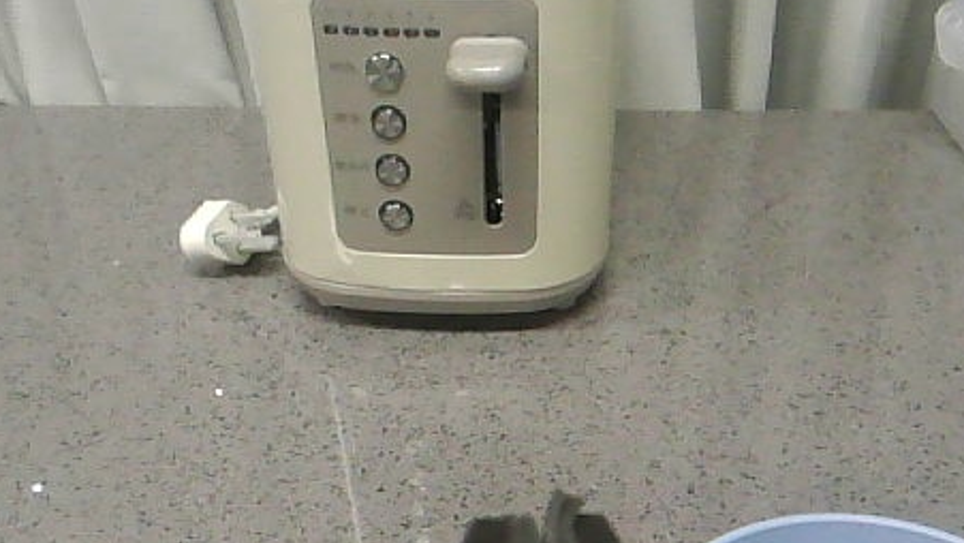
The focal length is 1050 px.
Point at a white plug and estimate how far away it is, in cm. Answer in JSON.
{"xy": [223, 231], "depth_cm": 50.5}
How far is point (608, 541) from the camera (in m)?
0.111
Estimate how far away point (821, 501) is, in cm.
39.3
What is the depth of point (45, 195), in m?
0.584
